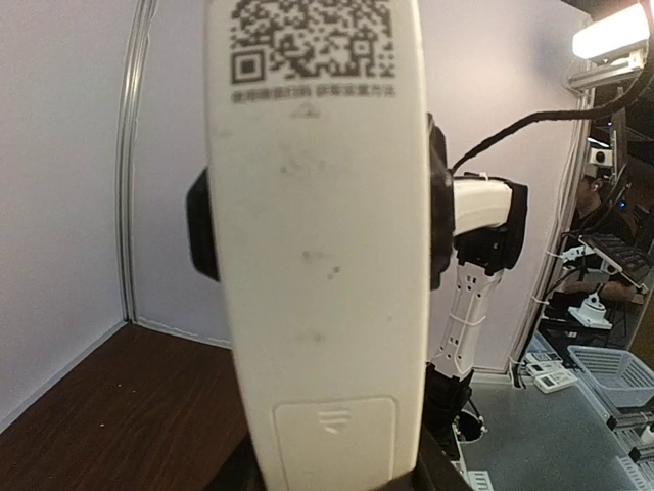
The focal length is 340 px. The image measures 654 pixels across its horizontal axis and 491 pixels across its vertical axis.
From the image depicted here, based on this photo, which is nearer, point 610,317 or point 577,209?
point 577,209

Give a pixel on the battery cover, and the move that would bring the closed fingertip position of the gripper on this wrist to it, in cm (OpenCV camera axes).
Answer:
(334, 436), offset (-0.1, -1.6, -2.9)

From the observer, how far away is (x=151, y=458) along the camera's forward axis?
16.49 inches

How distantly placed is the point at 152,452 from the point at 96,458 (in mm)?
96

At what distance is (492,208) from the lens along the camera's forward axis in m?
0.372

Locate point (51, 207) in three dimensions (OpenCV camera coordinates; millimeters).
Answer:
(-553, -95, 509)

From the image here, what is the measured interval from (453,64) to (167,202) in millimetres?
704

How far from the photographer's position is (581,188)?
634 mm

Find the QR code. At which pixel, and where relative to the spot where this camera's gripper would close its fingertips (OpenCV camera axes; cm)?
(313,41), offset (-0.5, -8.6, -4.7)

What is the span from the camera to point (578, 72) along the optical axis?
1.790ft

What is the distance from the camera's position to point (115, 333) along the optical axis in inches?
27.88

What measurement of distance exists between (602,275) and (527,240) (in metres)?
0.269

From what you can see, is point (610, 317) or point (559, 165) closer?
point (559, 165)

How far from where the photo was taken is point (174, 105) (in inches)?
26.59

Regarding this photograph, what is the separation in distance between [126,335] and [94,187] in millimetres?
355

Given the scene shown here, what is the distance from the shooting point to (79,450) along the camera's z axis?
381mm

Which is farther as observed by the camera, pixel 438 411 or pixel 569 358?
pixel 569 358

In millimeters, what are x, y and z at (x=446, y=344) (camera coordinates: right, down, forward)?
(174, 139, 513)

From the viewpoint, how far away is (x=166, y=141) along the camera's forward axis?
0.699 metres
